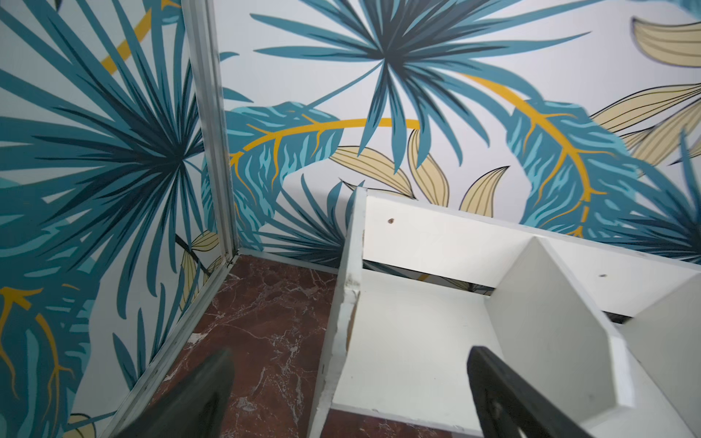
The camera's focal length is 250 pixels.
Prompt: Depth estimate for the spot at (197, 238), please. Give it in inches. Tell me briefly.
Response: From where the picture was taken, the spot at (197, 238) is about 20.8 inches away.

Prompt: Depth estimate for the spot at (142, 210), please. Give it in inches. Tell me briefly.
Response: From where the picture was taken, the spot at (142, 210) is about 14.4 inches away.

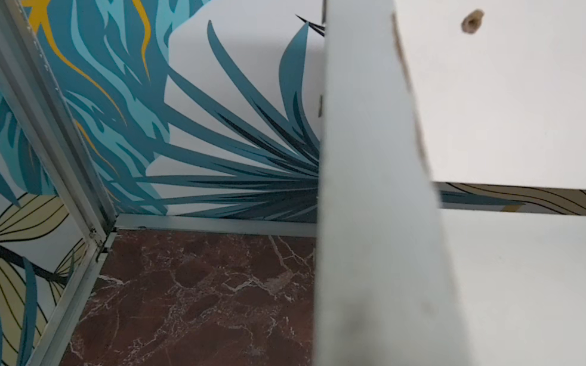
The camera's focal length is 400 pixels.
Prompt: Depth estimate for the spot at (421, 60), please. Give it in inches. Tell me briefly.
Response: From where the picture was taken, the spot at (421, 60) is about 4.8 inches away.

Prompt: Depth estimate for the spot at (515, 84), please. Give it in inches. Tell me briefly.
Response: From where the picture was taken, the spot at (515, 84) is about 4.8 inches away.

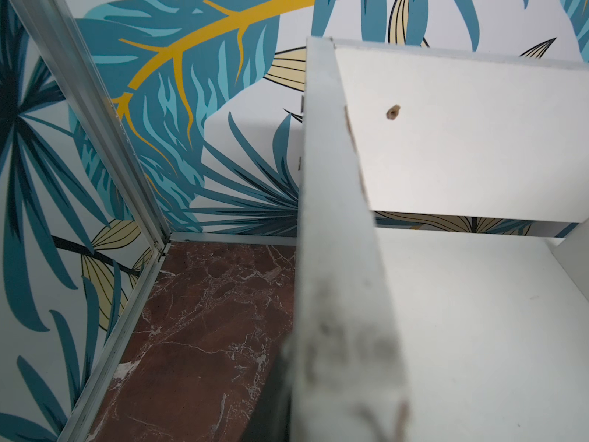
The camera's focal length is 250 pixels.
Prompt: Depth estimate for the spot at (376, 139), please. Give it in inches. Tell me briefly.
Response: From where the picture was taken, the spot at (376, 139) is about 4.8 inches away.

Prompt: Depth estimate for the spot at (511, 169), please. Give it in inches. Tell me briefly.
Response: From where the picture was taken, the spot at (511, 169) is about 5.2 inches away.

